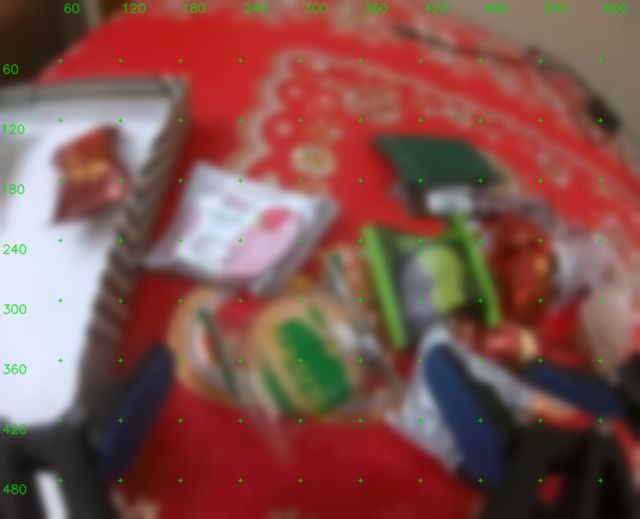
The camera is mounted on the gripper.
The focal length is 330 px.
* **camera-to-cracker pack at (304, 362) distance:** 11.6 centimeters
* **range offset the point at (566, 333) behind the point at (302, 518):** 6.9 centimeters
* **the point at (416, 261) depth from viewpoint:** 14.4 centimeters
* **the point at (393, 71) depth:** 26.0 centimeters
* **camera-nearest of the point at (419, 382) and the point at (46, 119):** the point at (419, 382)
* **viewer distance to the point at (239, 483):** 11.0 centimeters
